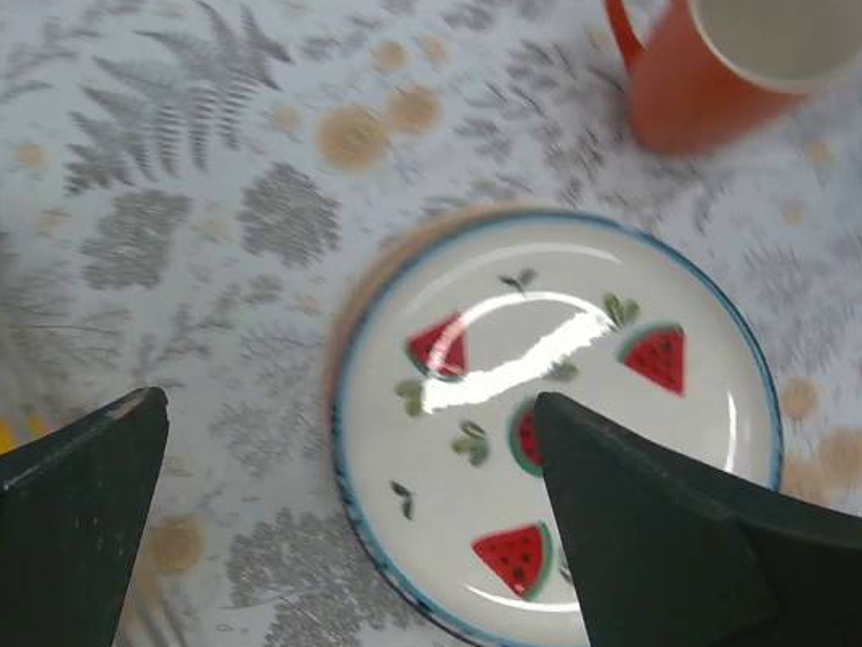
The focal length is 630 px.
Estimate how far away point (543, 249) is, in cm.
32.1
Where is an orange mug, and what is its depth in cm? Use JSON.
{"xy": [772, 20], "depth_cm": 30.0}
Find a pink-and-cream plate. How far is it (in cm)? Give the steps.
Pixel: (501, 307)
Endpoints: (374, 562), (695, 266)
Size in the image = sqrt((695 - 374)^2 + (562 - 266)^2) = 437 px
Actual size ≈ 21.2 cm
Depth = focal length * actual size / size in the image = 630 * 21.2 / 437 = 30.6 cm
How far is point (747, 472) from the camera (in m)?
0.296
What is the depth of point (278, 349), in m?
0.356
